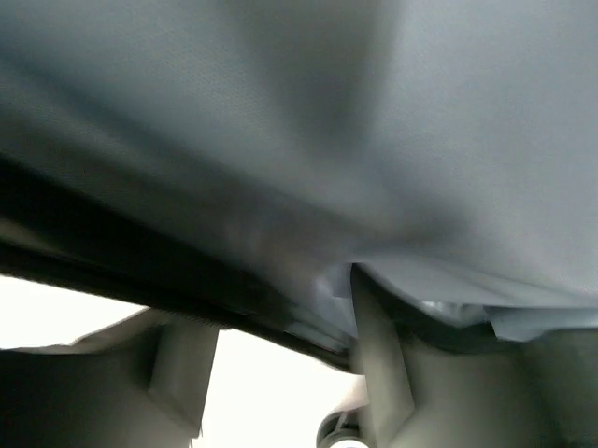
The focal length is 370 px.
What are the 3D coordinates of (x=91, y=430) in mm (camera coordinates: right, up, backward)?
(-35, -34, -61)

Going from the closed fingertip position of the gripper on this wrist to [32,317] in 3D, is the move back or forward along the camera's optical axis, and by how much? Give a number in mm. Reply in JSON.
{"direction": "forward", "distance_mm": 222}

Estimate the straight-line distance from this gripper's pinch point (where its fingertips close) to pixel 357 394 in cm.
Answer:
24.1

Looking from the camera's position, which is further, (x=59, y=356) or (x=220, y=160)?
(x=220, y=160)

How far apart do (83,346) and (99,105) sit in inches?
1.90

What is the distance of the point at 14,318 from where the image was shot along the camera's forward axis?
0.372 m

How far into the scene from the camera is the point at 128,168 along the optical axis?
9.1cm

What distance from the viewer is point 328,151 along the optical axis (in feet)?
0.295

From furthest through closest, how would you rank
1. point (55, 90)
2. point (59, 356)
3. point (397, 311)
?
point (397, 311), point (55, 90), point (59, 356)

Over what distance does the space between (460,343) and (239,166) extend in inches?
2.51

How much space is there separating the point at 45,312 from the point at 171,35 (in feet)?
1.340

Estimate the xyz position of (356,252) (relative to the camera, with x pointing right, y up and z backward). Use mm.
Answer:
(20, -8, -134)

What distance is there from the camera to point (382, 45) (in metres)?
0.070

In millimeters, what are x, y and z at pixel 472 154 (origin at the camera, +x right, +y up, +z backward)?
(43, 19, -92)

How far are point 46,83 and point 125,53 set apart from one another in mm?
18

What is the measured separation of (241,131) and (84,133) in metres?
0.035

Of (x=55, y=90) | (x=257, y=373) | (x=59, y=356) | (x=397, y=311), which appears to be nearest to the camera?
(x=59, y=356)

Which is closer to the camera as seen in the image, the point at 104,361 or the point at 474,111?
the point at 104,361

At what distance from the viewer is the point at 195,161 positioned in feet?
0.297

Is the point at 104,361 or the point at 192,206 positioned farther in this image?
the point at 192,206

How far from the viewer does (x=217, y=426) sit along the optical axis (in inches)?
13.57

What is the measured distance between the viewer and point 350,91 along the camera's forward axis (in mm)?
77

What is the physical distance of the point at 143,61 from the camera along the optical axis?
0.068 metres

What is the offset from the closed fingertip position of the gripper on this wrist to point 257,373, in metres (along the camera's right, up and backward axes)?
(-0.037, -0.123, -0.202)

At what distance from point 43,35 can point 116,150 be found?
27mm

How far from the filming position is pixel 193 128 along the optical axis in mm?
82

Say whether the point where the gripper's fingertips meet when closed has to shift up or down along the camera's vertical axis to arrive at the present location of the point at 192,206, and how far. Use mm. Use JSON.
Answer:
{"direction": "up", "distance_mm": 23}
